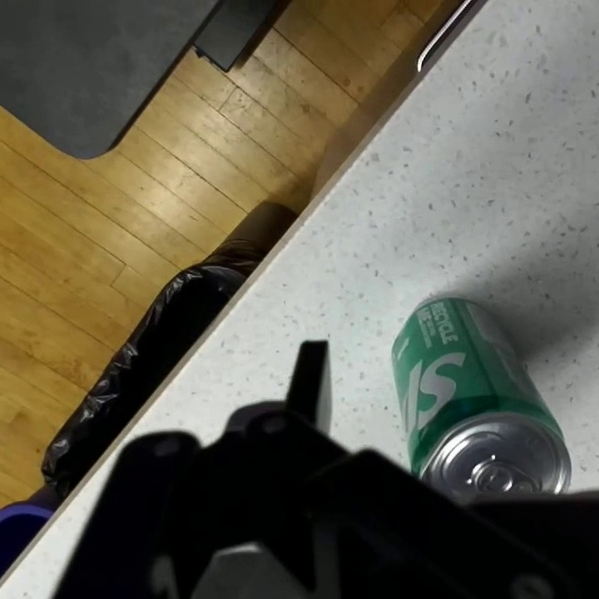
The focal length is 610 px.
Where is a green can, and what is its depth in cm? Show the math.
Location: (465, 365)
Edges: (400, 413), (535, 387)
Span in pixels = sqrt((535 - 400)^2 + (413 - 387)^2) = 137 px
Physical span ≈ 5.3 cm
Distance from the camera = focal length * physical span / span in pixels = 610 * 5.3 / 137 = 23.6 cm
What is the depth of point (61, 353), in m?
1.263
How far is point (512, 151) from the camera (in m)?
0.273
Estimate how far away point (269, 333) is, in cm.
30.2
